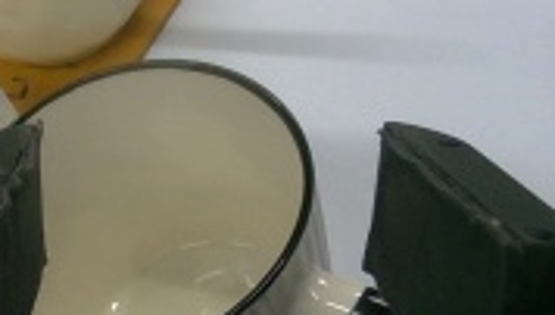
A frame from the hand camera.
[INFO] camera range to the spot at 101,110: 19.0 cm
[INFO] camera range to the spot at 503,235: 7.6 cm
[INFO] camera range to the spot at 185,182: 21.6 cm
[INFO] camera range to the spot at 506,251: 7.5 cm
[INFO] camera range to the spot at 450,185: 8.7 cm
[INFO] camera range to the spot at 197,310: 23.7 cm
